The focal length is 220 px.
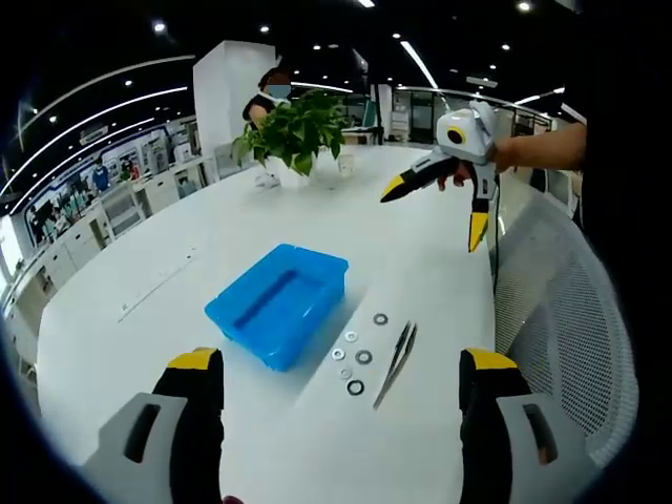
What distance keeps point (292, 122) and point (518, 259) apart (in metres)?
0.657

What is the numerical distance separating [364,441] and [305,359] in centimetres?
11.7

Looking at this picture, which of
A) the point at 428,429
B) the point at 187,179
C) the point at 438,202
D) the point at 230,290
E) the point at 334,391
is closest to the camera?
the point at 428,429

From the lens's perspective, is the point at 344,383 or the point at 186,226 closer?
the point at 344,383

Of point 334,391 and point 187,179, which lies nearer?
point 334,391

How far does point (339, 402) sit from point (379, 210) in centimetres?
46.4

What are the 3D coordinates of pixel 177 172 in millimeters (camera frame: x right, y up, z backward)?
(-1983, 970, -2031)

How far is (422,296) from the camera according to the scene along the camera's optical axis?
30.7 centimetres

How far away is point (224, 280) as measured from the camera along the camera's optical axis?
354 millimetres

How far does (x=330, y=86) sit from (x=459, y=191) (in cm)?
573.0

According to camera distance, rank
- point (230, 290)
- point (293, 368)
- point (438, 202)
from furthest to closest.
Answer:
1. point (438, 202)
2. point (230, 290)
3. point (293, 368)

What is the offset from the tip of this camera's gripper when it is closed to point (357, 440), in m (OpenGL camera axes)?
(0.012, -0.118, -0.037)

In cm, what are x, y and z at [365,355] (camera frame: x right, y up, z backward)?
(2.9, -11.9, -23.5)

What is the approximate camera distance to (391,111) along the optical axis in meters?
5.130

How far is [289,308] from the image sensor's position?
0.977 feet

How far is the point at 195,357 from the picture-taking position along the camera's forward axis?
7.8 centimetres

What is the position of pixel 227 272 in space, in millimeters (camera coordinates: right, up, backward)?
(-212, -37, -374)

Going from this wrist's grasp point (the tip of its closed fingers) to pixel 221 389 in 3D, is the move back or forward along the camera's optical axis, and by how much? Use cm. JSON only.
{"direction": "back", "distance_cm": 4.0}

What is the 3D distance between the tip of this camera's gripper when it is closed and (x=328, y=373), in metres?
0.128

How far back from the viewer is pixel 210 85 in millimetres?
2252

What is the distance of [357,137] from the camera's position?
277.9 cm

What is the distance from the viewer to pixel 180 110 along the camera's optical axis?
332.3cm

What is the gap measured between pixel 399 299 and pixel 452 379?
0.454 ft

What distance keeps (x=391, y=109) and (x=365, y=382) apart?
6.501m

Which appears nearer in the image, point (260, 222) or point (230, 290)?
point (230, 290)

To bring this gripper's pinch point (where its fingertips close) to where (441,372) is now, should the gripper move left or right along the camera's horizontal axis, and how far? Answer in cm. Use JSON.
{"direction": "right", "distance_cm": 10.9}

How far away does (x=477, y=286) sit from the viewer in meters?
0.311
